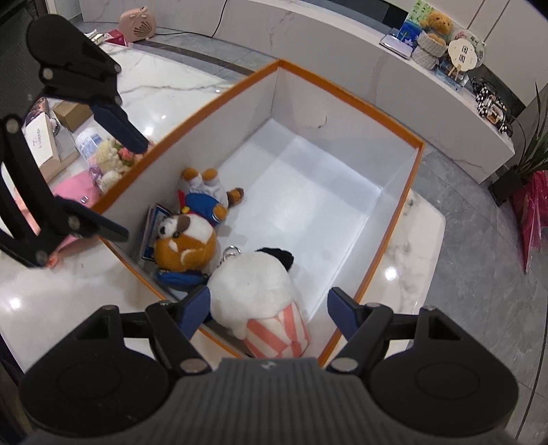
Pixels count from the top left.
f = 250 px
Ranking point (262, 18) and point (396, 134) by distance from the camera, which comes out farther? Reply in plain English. Of point (262, 18) and point (396, 134), the camera is farther from point (262, 18).
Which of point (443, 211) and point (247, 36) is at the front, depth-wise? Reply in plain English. Comparing point (443, 211) and point (247, 36), the smaller distance from the camera belongs to point (443, 211).
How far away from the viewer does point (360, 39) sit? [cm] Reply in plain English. The camera is separated from point (360, 39) by 82.2 centimetres.
